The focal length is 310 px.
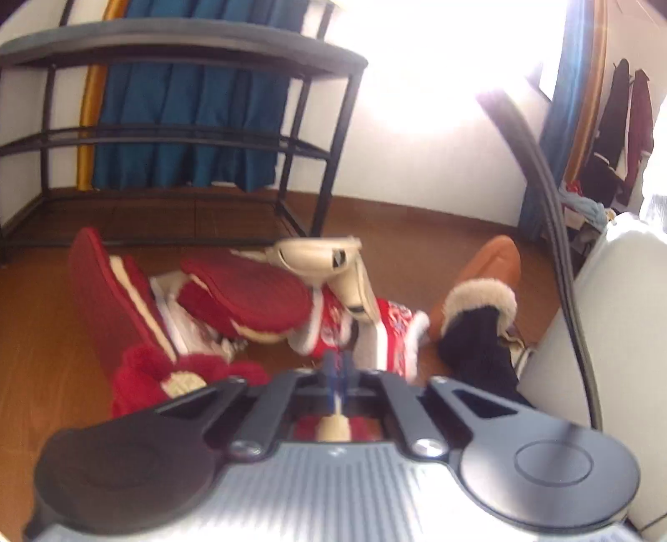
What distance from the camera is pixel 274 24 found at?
63.4cm

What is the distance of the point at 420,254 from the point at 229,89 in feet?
2.592

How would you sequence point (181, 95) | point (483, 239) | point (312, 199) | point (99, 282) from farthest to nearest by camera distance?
point (483, 239) > point (312, 199) > point (181, 95) > point (99, 282)

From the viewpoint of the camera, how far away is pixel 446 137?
120.3cm

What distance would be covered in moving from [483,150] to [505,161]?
222 mm

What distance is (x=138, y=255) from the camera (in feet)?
1.812

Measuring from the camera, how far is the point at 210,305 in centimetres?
37.3

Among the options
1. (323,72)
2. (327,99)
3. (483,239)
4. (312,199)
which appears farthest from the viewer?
(483,239)

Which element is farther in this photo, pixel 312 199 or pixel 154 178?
pixel 312 199

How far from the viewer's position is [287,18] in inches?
25.54

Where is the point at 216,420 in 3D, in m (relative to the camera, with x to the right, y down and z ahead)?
(-0.030, 0.034, 0.068)

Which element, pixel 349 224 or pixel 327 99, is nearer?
pixel 327 99

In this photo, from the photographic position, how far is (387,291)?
2.393 ft

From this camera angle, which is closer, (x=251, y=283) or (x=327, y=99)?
(x=251, y=283)

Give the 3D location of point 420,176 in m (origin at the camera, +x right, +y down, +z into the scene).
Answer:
(0.370, -0.461, 1.261)

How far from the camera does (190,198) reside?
0.817 m

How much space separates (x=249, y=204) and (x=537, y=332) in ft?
3.108

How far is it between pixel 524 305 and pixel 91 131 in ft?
4.681

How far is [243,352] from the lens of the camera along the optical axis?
1.456 ft

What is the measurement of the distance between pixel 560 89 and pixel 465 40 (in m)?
0.786

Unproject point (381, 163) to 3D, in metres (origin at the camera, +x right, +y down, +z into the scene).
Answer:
(0.179, -0.467, 1.141)

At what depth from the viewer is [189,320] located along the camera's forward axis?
0.357 metres

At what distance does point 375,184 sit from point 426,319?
78.1 cm
